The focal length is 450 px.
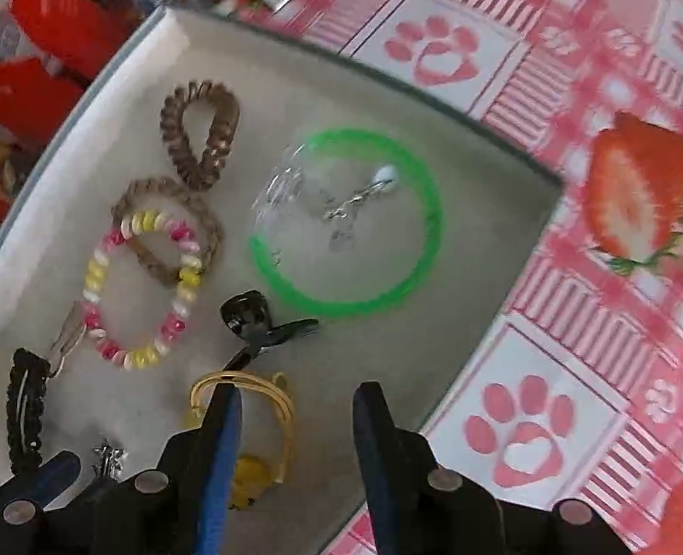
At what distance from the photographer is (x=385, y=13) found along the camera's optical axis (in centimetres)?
20.5

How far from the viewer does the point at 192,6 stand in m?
0.185

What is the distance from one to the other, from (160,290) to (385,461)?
0.457ft

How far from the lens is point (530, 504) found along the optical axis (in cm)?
15.6

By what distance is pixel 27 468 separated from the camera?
7.11 inches

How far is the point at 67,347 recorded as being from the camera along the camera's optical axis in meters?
0.188

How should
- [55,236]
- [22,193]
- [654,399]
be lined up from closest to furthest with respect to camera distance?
1. [654,399]
2. [22,193]
3. [55,236]

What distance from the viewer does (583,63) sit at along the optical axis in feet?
0.601

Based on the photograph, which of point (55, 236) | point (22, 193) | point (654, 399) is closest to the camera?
point (654, 399)

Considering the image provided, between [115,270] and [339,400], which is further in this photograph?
[115,270]

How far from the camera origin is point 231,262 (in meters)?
0.187

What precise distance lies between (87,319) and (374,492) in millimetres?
162

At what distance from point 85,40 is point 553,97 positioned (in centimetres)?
41.5

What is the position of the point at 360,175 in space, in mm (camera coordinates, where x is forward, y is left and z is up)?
(183, -8, 42)

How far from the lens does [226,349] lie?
181mm

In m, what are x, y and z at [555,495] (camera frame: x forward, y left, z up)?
(0.154, -0.091, -0.089)

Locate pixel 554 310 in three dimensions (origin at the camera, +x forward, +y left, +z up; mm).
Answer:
(168, -88, -13)

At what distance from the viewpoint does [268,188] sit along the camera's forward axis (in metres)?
0.177

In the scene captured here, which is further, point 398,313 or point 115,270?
point 115,270

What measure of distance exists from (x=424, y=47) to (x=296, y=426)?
0.606 feet

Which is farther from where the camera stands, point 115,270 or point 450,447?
point 115,270

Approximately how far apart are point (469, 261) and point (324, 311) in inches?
2.37
